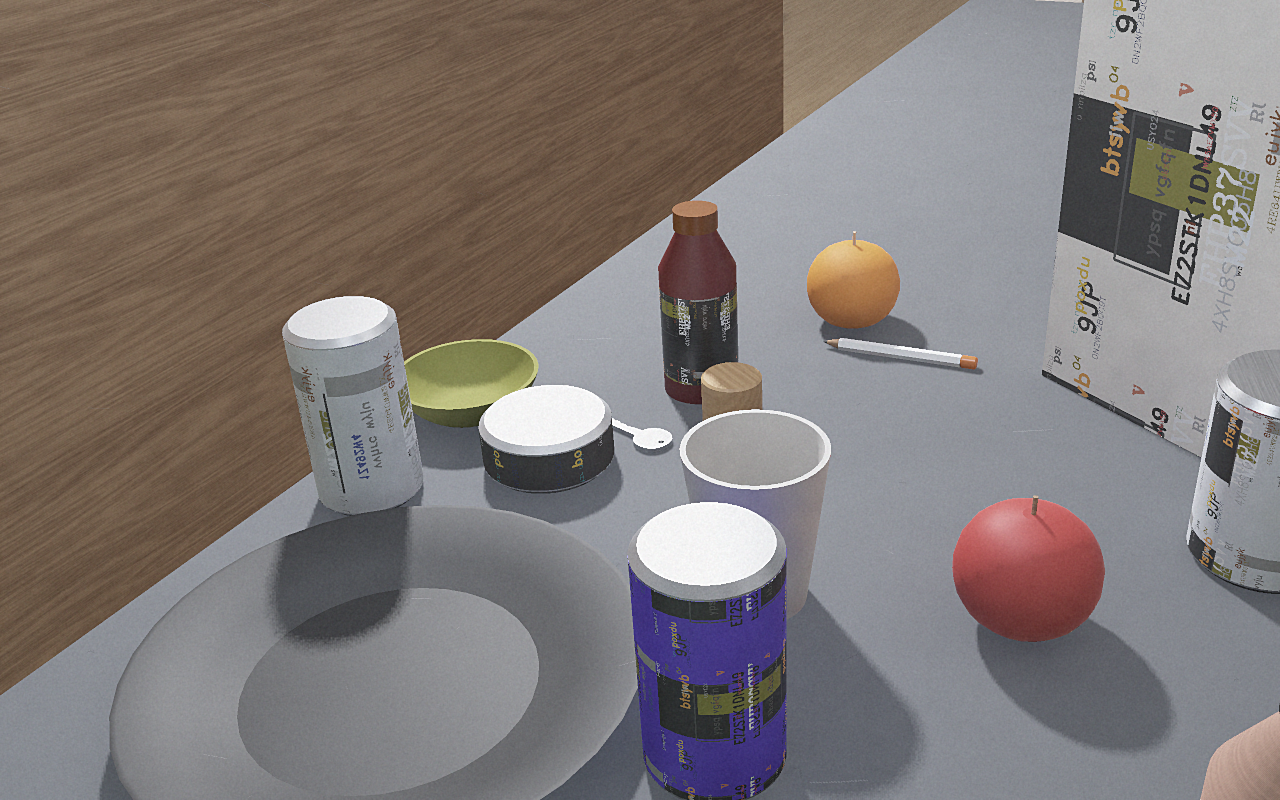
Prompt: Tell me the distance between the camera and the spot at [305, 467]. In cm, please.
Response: 128.2 centimetres

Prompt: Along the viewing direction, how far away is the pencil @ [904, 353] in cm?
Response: 89.5 centimetres

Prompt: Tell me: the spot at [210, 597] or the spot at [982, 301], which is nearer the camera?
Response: The spot at [210, 597]

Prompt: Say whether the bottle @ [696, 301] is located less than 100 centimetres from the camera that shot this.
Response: Yes

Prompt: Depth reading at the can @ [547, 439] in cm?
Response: 76.4 centimetres

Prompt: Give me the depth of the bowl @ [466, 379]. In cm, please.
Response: 89.6 centimetres

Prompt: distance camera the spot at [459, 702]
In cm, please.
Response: 61.1 centimetres

